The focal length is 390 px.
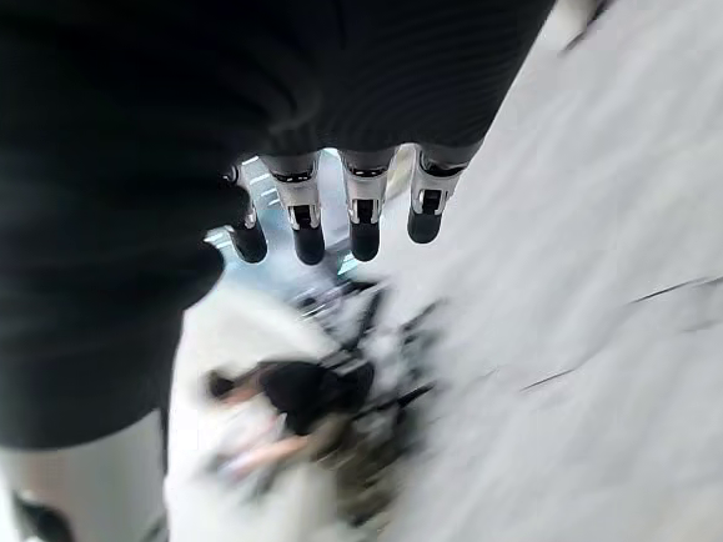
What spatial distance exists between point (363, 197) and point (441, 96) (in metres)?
0.103

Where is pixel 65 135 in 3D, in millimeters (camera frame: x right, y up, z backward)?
(-32, 15, -44)

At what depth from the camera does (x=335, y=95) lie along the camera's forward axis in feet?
0.205

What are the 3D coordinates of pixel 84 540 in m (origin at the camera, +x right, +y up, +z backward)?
(-0.051, -0.050, -0.070)

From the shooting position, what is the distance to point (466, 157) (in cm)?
10.2

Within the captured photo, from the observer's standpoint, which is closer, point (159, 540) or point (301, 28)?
point (301, 28)

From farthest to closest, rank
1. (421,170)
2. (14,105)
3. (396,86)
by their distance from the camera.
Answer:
(421,170), (396,86), (14,105)

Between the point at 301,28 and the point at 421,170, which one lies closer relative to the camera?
the point at 301,28

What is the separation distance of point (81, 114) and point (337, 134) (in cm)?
3.9

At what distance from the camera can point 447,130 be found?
7.5 cm

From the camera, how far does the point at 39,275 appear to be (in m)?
0.048

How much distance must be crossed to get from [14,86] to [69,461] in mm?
55

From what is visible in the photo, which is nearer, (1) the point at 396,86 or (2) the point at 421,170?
(1) the point at 396,86

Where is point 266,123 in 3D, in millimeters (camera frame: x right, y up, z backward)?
(-13, 20, -56)

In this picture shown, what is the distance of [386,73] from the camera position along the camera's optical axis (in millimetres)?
60

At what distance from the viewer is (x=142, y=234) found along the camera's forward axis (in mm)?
51

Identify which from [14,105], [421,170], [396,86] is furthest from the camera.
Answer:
[421,170]

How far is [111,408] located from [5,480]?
0.020 m

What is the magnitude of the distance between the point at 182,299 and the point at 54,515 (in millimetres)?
45

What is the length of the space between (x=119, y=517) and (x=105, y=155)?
67mm

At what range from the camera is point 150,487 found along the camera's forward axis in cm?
7.5

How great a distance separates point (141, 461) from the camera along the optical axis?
7.1 cm

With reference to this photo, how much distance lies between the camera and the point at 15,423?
0.054 meters
